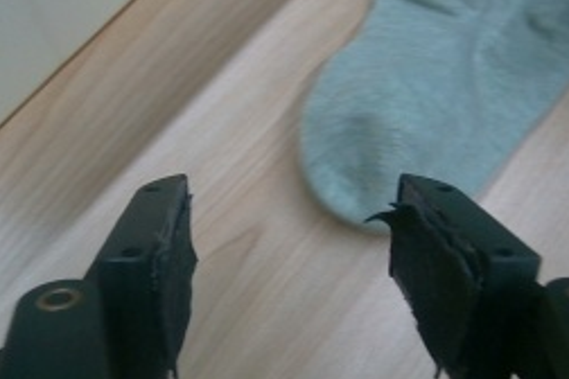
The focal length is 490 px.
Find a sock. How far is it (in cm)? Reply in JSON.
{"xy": [461, 59], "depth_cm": 16.9}
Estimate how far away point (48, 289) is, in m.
0.076
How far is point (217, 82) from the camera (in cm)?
17.9
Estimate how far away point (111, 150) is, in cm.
17.0
